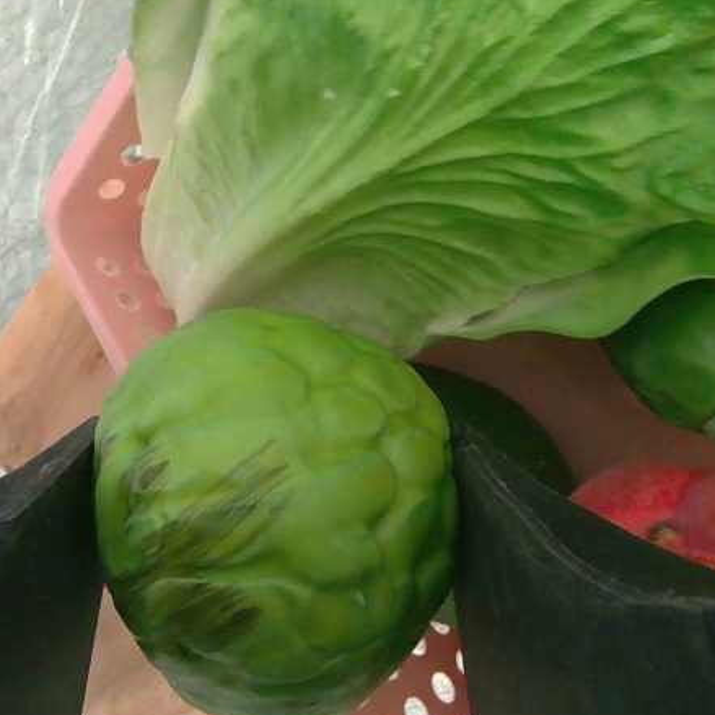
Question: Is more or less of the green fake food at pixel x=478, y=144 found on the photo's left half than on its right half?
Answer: less

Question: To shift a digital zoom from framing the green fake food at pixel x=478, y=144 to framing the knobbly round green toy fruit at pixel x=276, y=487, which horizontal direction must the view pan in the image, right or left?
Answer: left

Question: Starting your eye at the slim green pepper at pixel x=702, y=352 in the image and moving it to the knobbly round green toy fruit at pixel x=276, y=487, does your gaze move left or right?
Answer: left

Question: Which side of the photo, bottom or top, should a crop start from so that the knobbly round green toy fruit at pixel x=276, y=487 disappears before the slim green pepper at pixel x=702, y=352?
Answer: bottom

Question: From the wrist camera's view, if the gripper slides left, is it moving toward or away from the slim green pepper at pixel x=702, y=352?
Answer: away from

